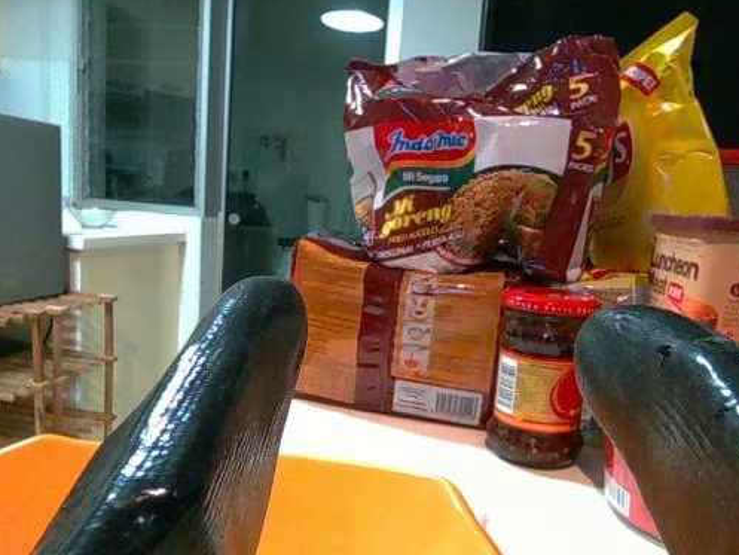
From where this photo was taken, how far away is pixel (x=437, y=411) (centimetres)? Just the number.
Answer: 45.1
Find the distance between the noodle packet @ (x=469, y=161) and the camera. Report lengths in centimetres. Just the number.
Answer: 42.3
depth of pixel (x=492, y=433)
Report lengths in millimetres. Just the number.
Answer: 403
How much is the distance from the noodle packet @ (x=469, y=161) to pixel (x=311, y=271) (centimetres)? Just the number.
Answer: 14.4
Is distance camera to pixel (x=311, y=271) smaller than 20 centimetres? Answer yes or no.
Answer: no
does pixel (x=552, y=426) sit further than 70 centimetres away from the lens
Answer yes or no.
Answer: no
